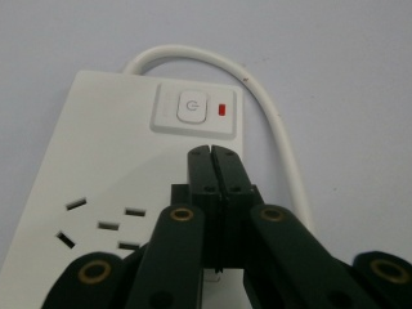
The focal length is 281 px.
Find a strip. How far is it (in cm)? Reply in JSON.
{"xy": [102, 187], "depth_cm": 11.2}
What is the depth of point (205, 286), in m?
0.079
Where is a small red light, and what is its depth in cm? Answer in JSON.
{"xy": [222, 111], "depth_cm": 13.0}
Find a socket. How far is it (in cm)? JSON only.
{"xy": [102, 227], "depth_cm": 10.5}
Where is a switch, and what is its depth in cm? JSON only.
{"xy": [193, 107], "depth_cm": 13.0}
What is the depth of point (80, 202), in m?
0.110
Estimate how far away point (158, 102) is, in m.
0.131
